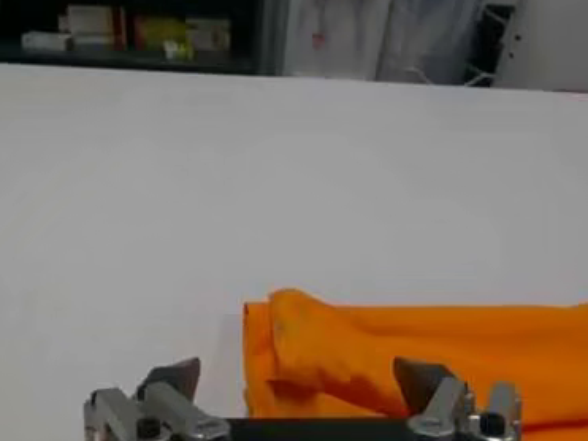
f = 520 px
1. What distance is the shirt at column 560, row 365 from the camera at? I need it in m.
0.287 m.
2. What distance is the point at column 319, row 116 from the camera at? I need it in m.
0.546 m.
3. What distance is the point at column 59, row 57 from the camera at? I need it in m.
1.563 m.
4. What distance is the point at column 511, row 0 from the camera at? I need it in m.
1.943 m.
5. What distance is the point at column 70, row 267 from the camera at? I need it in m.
0.312 m.
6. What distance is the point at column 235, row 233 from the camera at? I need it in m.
0.359 m.
